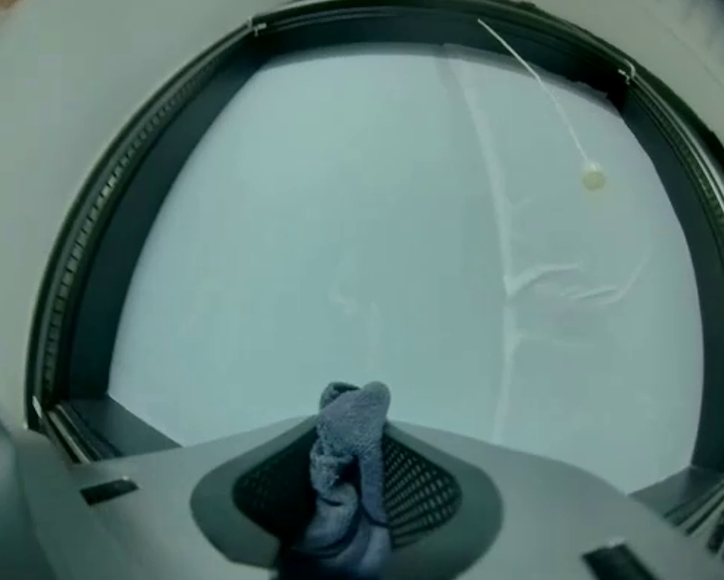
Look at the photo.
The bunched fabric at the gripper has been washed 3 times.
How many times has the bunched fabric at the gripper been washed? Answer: It has been washed 3 times.
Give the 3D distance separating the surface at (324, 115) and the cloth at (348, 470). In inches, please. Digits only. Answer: 13.6
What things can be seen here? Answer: A bunched bluish-purple cloth, a gripper, a pale wrinkled surface, and a thin white string with a small round yellowish piece at its end are in view.
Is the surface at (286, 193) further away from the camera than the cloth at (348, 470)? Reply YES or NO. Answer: YES
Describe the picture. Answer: A wrist or gripper camera looks down past a dark curved frame at a pale, creased surface, with a bunched piece of fabric at the gripper.
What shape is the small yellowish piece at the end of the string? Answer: Round, like a disc
